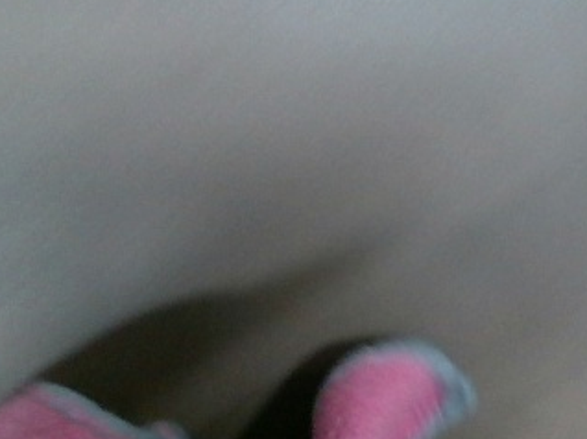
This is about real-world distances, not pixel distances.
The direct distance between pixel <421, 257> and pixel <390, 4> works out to 5.7 centimeters.
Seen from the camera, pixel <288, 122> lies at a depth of 15.7 centimeters.
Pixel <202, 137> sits 15.8 centimeters from the camera.
